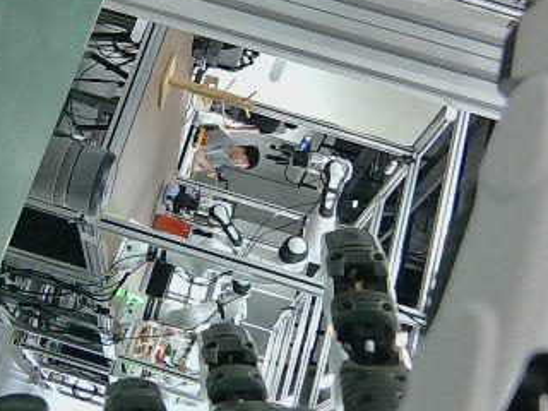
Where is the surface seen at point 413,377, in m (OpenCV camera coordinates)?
(0.015, 0.018, 0.087)

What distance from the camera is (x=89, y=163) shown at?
2.679 ft

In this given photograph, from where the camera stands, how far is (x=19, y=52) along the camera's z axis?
0.24 metres

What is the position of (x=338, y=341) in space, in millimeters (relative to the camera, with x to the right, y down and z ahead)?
(16, 35, 205)

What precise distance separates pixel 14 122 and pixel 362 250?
0.396 feet

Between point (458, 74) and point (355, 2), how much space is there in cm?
8.8

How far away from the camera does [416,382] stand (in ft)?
0.28

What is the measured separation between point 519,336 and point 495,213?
13 mm

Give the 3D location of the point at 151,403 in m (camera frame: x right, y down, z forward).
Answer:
(-0.031, 0.050, 0.199)

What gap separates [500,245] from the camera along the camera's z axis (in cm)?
8.2

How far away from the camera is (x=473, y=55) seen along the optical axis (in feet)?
1.90

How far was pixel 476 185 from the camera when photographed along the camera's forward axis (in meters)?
0.09

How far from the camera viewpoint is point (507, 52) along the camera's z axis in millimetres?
94

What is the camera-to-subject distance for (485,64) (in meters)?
0.58

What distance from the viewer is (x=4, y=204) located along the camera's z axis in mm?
269
